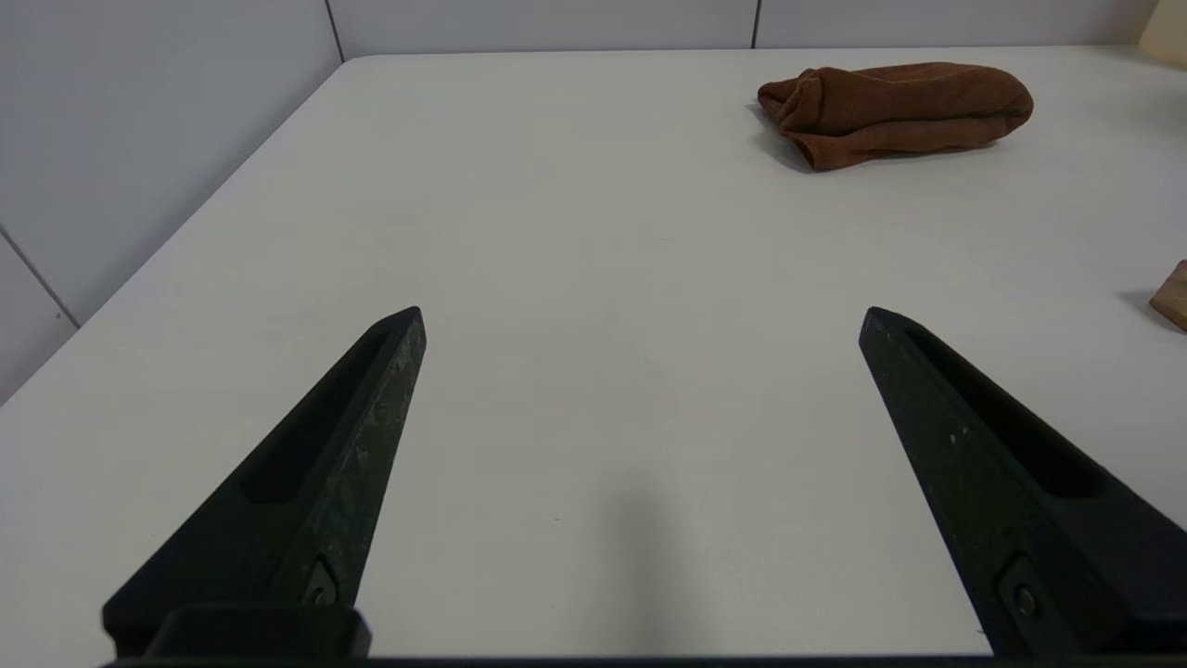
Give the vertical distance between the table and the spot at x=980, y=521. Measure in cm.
11.4 cm
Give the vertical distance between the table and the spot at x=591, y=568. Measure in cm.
0.0 cm
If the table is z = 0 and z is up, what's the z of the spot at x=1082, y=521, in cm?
12.7 cm
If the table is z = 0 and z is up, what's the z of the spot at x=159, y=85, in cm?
5.8 cm
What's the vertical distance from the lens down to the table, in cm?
19.4 cm
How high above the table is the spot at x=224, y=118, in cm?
1.8 cm
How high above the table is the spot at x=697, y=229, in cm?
0.0 cm
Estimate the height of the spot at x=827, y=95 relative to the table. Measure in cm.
3.2 cm
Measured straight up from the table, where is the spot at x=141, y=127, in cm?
4.5 cm
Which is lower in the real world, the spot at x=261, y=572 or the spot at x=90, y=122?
The spot at x=90, y=122
